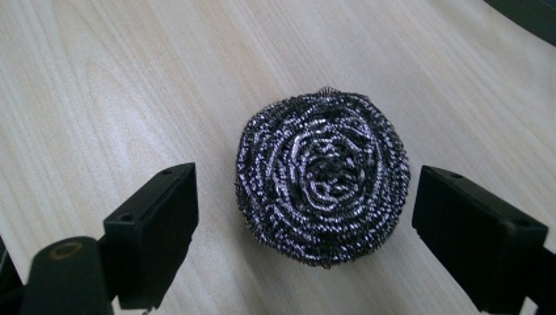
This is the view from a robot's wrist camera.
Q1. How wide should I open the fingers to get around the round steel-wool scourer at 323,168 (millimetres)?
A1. 55 mm

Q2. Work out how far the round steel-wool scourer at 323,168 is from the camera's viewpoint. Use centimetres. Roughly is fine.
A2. 9 cm

